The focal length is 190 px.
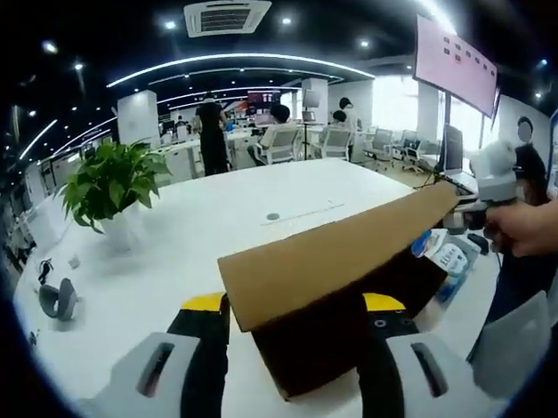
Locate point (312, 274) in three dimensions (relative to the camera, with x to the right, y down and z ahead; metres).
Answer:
(0.019, 0.036, 0.099)

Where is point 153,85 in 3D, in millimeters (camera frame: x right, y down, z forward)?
(-3700, -3567, 3640)

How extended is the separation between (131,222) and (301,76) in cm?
708.9

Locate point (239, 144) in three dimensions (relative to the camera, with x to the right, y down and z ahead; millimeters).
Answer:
(-659, -1072, 2960)

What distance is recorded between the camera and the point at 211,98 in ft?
7.395

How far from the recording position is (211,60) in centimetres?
329.4

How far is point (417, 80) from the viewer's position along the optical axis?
483 mm

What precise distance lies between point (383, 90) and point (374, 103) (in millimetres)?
530

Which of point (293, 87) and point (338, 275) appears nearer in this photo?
point (338, 275)

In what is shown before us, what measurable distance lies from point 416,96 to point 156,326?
5526 millimetres

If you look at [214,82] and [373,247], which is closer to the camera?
[373,247]

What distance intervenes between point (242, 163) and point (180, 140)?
110.01 inches

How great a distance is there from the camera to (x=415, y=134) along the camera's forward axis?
128.65 inches

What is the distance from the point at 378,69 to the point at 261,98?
12.663 ft

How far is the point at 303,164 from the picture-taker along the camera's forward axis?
110.5 cm

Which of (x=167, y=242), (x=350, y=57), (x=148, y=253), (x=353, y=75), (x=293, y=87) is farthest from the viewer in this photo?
(x=293, y=87)

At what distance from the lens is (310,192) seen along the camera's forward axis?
0.715 metres

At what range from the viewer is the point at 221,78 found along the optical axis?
4.806 meters

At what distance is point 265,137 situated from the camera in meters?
2.334

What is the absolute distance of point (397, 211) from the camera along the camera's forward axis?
146 mm

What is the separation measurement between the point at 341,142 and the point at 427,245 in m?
2.704

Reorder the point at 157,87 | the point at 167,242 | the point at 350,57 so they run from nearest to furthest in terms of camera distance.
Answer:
1. the point at 167,242
2. the point at 350,57
3. the point at 157,87

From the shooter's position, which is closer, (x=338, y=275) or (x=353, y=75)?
(x=338, y=275)
